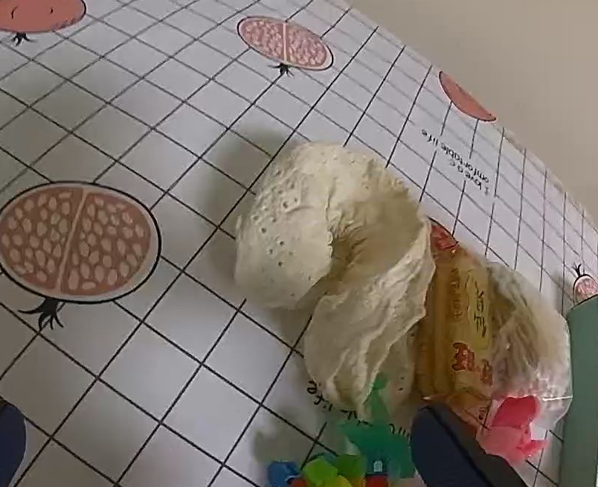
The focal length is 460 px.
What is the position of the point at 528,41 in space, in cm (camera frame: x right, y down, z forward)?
(21.9, -18.5, 35.5)

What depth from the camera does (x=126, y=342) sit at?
165 millimetres

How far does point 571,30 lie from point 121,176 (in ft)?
1.316

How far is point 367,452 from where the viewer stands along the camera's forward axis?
0.158 m

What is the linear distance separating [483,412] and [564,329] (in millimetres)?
91

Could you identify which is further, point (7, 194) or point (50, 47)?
point (50, 47)

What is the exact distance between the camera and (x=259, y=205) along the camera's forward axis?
0.169 meters

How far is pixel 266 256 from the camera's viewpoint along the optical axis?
0.550 feet

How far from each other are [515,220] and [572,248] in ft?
0.278

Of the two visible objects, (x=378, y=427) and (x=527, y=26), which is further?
(x=527, y=26)

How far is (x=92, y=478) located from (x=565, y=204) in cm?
43.1

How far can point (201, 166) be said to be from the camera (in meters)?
0.222

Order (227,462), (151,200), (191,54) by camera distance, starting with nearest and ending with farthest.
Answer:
(227,462) → (151,200) → (191,54)

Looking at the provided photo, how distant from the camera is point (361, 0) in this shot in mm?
377

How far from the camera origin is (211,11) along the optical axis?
0.975 feet

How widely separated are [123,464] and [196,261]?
0.091 m

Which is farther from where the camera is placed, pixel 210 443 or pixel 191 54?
pixel 191 54

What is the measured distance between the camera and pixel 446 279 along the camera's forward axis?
220 millimetres

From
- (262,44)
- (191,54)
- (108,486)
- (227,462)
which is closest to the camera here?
(108,486)

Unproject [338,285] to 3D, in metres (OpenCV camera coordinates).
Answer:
(0.016, 0.016, 0.179)

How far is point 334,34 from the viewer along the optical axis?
345mm

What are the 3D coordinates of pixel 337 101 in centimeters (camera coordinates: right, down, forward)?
(2.8, -9.5, 29.7)

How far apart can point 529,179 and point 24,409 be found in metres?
0.403
